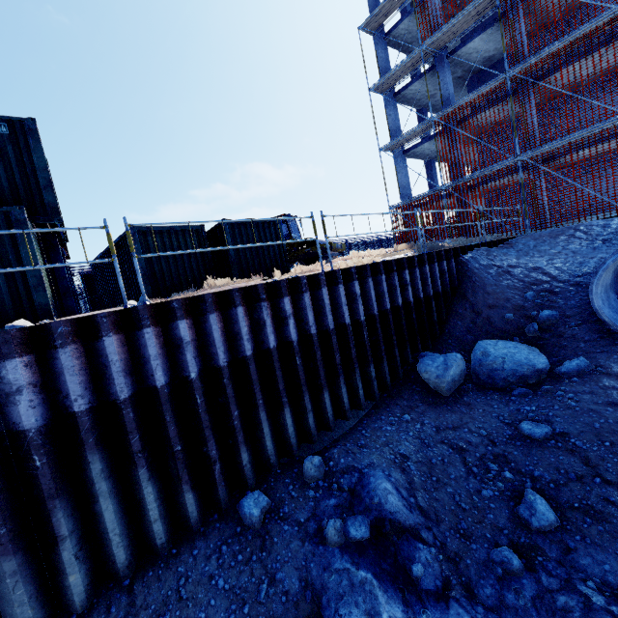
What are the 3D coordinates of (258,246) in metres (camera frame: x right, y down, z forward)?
(-1.94, -2.38, 11.80)

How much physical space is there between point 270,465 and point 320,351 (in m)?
2.35

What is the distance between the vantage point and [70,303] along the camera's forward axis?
8969 millimetres

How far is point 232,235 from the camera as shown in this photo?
1120 cm

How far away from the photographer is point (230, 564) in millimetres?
4465

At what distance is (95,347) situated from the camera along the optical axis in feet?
14.1

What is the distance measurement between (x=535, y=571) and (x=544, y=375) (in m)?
3.96

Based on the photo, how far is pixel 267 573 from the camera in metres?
4.35

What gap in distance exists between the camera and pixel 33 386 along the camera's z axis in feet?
12.7

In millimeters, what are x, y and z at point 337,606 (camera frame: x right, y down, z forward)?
(360, 3766, 3906)

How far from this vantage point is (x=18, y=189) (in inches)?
298

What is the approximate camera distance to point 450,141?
64.1 ft

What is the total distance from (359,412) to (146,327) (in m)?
4.87

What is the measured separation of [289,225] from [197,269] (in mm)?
8436

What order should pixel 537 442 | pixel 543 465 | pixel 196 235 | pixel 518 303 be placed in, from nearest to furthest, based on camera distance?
pixel 543 465, pixel 537 442, pixel 518 303, pixel 196 235

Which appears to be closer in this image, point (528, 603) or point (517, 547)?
point (528, 603)

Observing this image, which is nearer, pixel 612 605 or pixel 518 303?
pixel 612 605

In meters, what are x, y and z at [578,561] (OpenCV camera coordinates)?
(3.49, 3.26, 3.99)

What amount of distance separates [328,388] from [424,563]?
129 inches

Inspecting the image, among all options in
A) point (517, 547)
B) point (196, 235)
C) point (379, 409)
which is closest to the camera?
point (517, 547)

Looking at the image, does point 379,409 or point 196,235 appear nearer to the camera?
point 379,409

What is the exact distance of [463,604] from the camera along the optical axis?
3.84m

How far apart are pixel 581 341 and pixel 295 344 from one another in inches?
263
